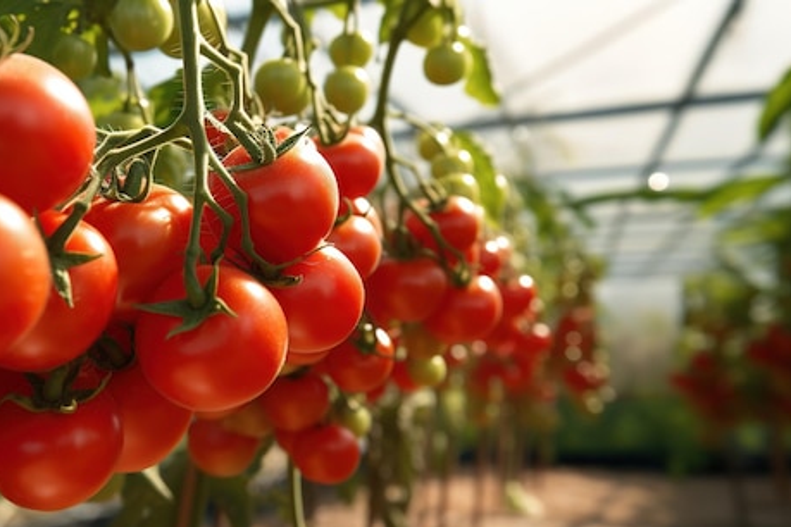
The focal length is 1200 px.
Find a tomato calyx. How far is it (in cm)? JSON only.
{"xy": [193, 307], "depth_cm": 44.6}
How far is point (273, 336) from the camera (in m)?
0.457
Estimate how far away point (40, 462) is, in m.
0.445
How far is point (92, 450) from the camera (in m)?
0.453
